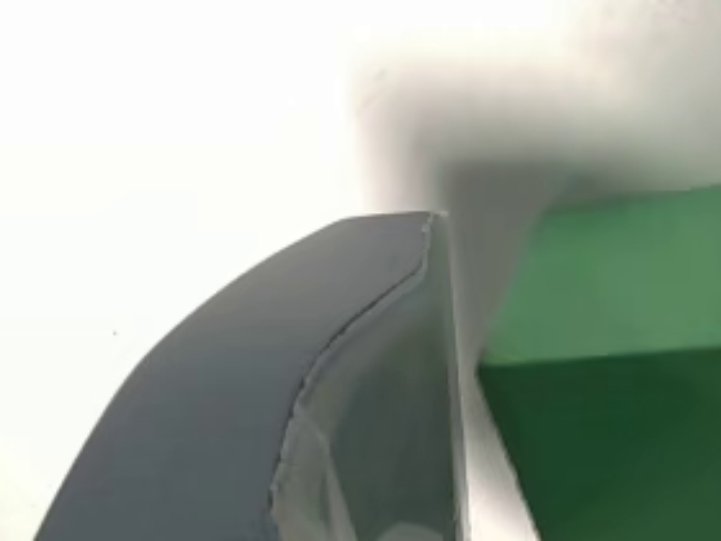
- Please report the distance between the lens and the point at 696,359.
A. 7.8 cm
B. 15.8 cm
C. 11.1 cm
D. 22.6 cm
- C
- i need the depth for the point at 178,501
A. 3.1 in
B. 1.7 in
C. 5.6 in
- A
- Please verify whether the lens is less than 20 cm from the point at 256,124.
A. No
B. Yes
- B
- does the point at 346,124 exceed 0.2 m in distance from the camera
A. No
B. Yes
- A
